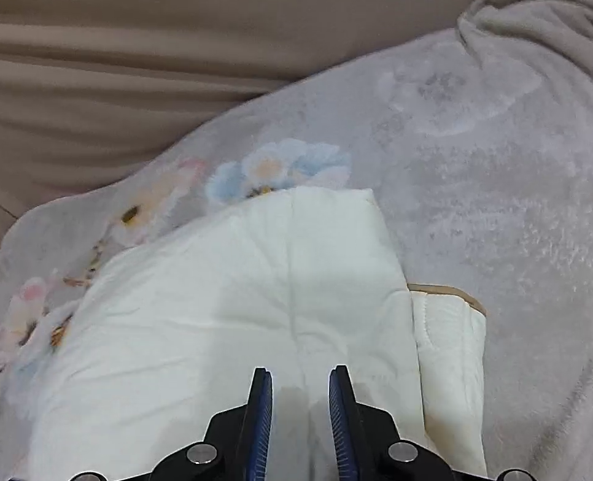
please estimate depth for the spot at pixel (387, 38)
roughly 49.7 cm
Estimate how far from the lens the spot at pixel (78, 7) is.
roughly 39.4 cm
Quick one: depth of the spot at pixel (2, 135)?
roughly 52.5 cm
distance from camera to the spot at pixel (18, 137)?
roughly 53.5 cm
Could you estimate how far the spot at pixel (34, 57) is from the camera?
roughly 43.6 cm
